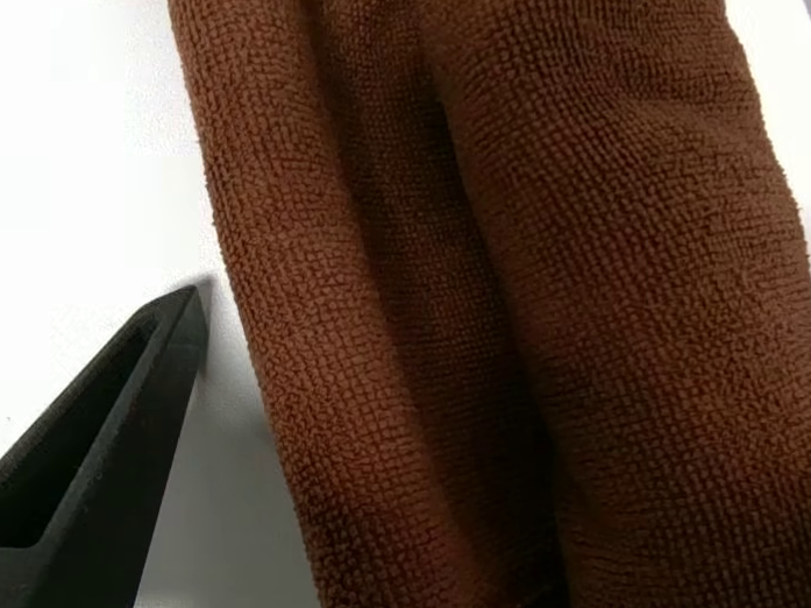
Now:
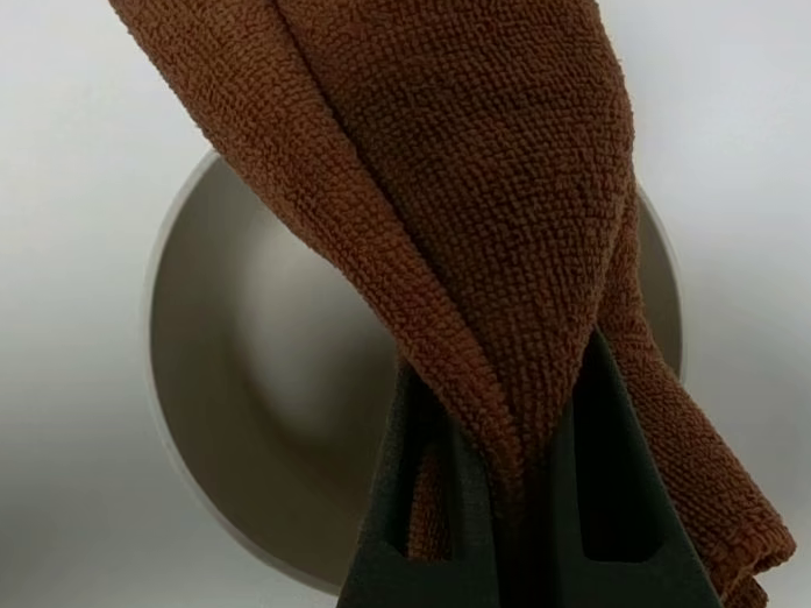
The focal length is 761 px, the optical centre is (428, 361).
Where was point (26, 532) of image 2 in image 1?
out of view
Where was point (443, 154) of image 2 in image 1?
moved
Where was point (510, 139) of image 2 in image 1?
moved
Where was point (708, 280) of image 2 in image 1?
out of view
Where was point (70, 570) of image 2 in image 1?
out of view
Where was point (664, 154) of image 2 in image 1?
out of view
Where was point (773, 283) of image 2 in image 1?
out of view
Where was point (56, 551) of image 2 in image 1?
out of view
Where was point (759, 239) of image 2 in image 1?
out of view
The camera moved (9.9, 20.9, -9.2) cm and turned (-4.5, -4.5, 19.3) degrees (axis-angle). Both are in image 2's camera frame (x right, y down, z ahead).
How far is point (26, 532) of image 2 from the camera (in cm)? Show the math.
In image 1: out of view, so can't triangulate
Depth by eye ≈ 20.3 cm
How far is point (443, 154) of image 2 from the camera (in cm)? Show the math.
In image 1: it moved, so can't triangulate
Depth by eye ≈ 10.8 cm
